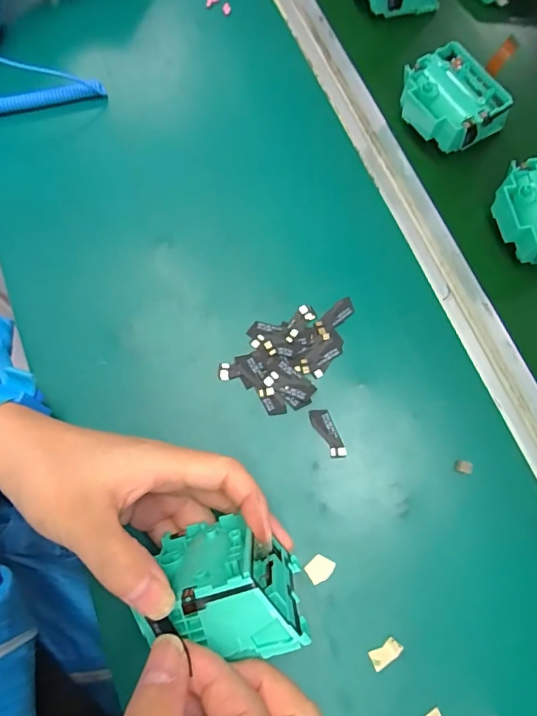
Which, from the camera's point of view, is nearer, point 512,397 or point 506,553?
point 506,553

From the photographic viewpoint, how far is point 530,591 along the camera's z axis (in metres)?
0.291

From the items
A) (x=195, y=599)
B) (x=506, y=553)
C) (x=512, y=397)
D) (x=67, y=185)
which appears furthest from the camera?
(x=67, y=185)

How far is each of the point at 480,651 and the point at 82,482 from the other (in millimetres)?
258

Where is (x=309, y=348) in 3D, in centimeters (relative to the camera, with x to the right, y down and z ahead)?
(3.0, -0.7, 32.9)

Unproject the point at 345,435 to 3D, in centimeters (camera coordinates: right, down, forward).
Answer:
(5.4, 5.4, 31.7)

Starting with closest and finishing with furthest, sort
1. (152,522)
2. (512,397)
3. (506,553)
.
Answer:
1. (152,522)
2. (506,553)
3. (512,397)

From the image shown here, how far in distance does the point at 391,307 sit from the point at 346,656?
0.237 meters

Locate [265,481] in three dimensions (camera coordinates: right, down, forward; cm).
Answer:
(-0.2, 8.4, 30.5)

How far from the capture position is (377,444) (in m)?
0.317

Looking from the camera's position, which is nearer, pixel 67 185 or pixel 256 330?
pixel 256 330

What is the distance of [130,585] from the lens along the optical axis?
0.190m

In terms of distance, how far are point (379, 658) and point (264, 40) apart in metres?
0.510

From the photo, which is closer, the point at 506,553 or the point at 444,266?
the point at 506,553

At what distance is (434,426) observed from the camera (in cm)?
32.2

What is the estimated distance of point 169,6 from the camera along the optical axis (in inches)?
17.24

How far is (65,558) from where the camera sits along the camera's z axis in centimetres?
33.3

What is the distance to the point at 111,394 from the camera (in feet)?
1.024

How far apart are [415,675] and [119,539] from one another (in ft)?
0.678

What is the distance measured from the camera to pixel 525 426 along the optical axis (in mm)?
320

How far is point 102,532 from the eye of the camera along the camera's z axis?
0.200 meters

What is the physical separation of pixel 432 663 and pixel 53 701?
22.8 cm

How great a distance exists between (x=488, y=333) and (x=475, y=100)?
196 mm
